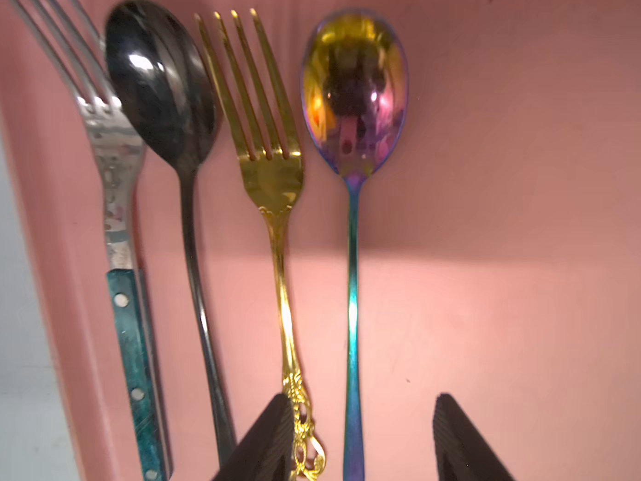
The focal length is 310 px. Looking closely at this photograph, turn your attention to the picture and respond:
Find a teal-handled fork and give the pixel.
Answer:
(119,198)

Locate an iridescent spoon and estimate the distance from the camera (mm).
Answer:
(352, 296), 142 mm

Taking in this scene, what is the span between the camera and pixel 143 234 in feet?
0.499

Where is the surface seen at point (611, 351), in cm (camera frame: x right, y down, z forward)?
(13.8, 4.9, 13.1)

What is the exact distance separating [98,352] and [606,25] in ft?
0.853

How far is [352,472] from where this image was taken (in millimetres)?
166

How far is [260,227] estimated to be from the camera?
14.2cm

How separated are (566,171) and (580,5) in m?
0.057

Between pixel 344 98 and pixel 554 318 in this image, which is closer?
pixel 344 98

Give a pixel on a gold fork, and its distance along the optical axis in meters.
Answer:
[274, 190], 0.134 meters

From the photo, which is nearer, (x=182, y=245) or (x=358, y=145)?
(x=358, y=145)

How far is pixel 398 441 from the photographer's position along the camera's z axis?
0.522ft

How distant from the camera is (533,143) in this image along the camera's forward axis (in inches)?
4.55

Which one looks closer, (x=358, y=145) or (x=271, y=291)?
(x=358, y=145)

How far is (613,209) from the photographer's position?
0.381 ft

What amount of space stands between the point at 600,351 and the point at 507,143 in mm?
104

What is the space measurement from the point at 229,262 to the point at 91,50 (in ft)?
0.310

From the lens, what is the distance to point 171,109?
0.405 ft

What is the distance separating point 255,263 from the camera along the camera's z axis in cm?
14.7

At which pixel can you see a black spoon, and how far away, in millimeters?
(163, 84), 119 millimeters

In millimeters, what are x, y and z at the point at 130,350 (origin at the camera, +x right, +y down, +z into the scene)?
(-86, 47, 158)
